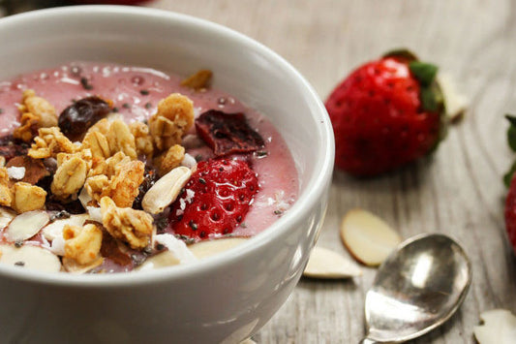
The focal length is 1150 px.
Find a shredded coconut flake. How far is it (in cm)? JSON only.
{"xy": [176, 247], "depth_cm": 25.6}
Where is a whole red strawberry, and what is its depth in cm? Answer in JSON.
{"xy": [386, 114], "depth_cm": 35.6}
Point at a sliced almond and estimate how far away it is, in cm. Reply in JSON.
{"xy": [368, 236], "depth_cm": 34.1}
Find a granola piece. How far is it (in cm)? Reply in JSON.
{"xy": [171, 120], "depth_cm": 29.3}
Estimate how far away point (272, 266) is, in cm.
25.3
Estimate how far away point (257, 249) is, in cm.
24.6
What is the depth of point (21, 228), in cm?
26.3
